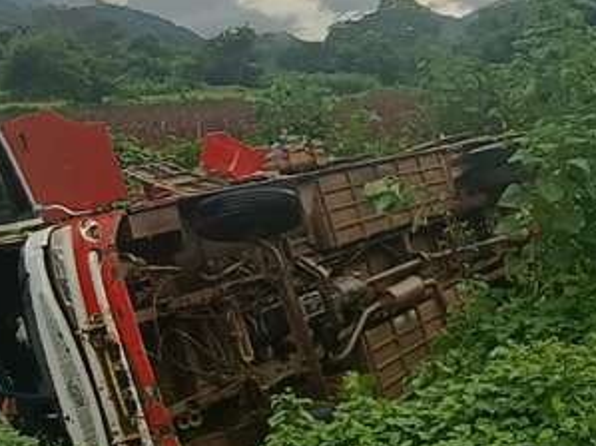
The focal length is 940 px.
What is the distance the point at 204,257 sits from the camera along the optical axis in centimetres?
722

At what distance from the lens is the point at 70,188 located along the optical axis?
7466mm

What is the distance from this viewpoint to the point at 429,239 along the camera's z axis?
8889 mm

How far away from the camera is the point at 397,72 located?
1983 inches

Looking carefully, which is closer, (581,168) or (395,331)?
(581,168)

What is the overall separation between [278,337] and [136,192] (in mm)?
2878

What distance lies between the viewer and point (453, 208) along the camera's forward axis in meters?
9.12

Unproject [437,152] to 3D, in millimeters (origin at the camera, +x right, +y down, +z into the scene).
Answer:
(1394, -705, 9250)

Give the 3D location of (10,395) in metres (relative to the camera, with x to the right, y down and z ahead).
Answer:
(-1.96, 1.18, 6.70)

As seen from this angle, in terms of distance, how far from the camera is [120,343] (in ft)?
19.8

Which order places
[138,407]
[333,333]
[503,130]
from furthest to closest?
[503,130] > [333,333] > [138,407]

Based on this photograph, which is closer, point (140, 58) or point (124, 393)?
point (124, 393)

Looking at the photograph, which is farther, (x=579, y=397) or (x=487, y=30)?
(x=487, y=30)

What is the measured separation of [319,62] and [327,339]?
188 ft

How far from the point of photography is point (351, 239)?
25.8 ft

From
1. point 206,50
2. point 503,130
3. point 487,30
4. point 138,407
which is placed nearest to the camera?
point 138,407

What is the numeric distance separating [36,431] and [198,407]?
1068 millimetres

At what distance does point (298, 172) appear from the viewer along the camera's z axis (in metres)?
8.27

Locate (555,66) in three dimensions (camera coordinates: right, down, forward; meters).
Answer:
(2.37, -1.44, 8.44)

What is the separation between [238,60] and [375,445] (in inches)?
2506

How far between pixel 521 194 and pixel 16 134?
3837mm

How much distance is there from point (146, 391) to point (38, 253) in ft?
3.67

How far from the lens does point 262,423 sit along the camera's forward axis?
277 inches
